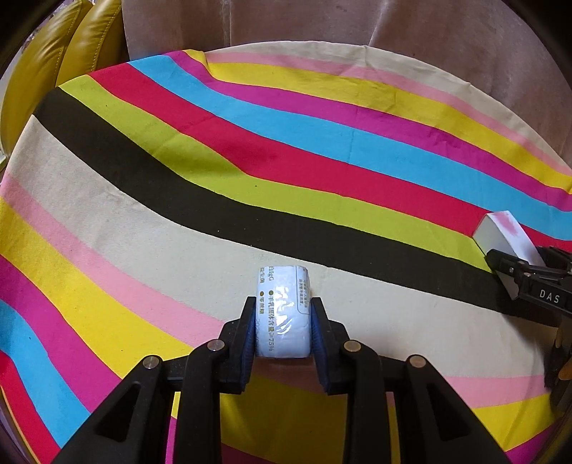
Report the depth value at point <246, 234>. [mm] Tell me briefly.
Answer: 172 mm, roughly.
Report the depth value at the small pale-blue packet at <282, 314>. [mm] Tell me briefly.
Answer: 101 mm, roughly.
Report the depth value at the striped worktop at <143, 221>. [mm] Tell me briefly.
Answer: 172 mm, roughly.
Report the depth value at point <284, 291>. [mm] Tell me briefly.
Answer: 108 mm, roughly.
